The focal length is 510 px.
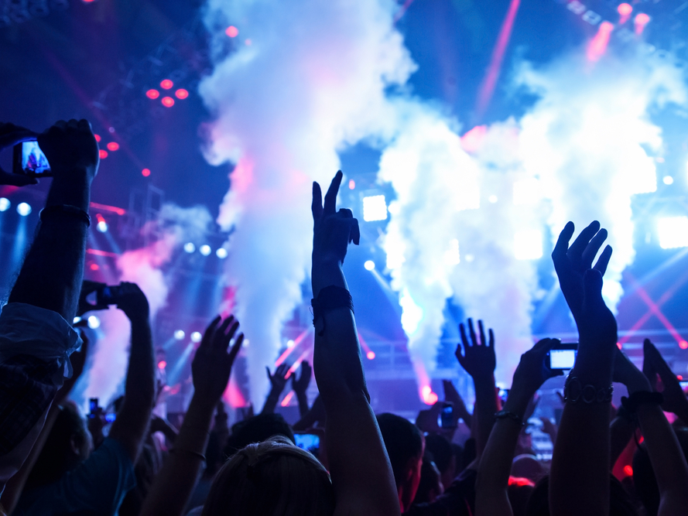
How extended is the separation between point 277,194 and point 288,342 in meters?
6.79

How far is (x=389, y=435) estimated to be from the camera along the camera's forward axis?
2.21 m

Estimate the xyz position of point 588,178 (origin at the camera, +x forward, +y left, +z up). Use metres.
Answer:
(17.66, -8.61, 2.81)

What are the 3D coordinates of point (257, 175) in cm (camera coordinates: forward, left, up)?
(1924, 326, 310)

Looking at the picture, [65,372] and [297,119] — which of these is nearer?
[65,372]

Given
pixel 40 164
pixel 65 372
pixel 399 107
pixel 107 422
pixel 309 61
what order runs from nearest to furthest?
1. pixel 65 372
2. pixel 40 164
3. pixel 107 422
4. pixel 309 61
5. pixel 399 107

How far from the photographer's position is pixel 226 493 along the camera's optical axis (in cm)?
116

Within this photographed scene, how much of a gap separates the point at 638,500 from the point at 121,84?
18.0 metres

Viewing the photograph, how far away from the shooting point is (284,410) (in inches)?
611

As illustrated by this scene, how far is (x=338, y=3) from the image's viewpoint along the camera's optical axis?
51.9 ft

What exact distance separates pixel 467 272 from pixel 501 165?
14.4 feet

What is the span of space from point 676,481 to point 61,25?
18.2m

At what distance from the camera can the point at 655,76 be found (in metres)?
16.7

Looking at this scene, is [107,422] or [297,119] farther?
[297,119]

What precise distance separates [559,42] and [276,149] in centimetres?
1068

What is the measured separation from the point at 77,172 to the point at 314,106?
1700cm

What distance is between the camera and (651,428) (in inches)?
72.5

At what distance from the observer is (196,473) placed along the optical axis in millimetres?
1708

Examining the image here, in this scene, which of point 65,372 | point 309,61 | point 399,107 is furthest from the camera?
point 399,107

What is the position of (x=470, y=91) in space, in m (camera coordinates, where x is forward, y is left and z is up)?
(19.70, -4.96, 6.50)

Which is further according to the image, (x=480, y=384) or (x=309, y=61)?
(x=309, y=61)

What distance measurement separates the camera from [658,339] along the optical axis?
60.8 feet

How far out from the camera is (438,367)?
1922 centimetres
